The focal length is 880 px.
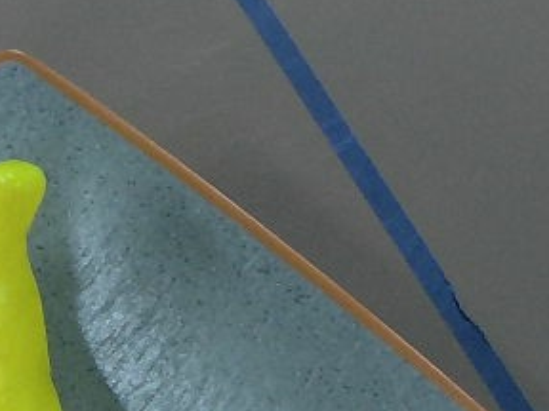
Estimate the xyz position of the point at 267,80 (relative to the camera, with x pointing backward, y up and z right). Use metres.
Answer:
(-0.337, 0.048, -0.003)

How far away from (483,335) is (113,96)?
0.537 feet

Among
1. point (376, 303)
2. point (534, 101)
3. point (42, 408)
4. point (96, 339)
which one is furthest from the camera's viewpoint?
point (534, 101)

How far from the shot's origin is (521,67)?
1.155 feet

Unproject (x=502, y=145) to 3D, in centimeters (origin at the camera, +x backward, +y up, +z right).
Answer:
(-34.5, 2.4, 9.0)

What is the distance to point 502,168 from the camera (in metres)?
0.343

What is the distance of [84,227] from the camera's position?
269mm

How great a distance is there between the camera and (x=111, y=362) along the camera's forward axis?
0.274 m

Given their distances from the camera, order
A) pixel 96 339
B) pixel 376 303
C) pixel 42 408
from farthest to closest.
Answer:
pixel 376 303 > pixel 96 339 > pixel 42 408

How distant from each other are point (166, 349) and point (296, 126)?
0.104 m

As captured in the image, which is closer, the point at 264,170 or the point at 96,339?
the point at 96,339

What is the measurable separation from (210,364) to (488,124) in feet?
0.491

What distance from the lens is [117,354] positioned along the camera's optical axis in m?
0.274

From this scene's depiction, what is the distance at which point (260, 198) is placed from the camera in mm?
328

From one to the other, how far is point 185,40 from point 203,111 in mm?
28

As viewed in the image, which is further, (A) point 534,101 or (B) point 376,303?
(A) point 534,101

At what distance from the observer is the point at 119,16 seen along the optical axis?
1.093 ft

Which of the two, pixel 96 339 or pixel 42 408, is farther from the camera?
pixel 96 339

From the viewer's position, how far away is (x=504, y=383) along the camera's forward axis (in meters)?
0.329

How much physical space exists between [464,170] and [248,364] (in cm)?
12.3

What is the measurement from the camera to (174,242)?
0.884ft

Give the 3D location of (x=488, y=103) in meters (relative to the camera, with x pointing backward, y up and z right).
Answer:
(-0.347, 0.041, 0.086)

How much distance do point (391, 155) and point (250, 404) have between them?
11.5 cm
